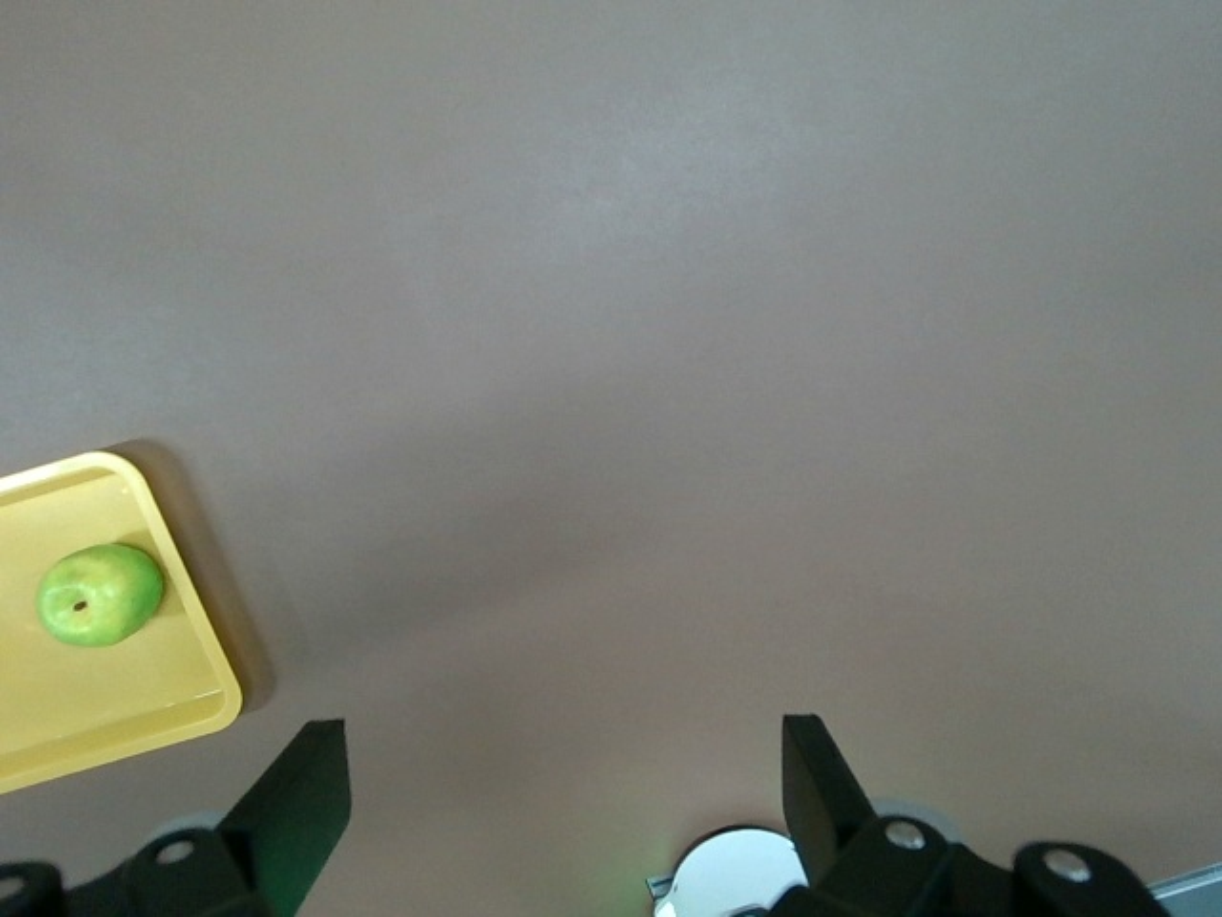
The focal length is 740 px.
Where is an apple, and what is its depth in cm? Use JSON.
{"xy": [100, 593], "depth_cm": 57.1}
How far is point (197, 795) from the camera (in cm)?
69.8
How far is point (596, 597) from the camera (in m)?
0.66
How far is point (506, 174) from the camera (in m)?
0.57
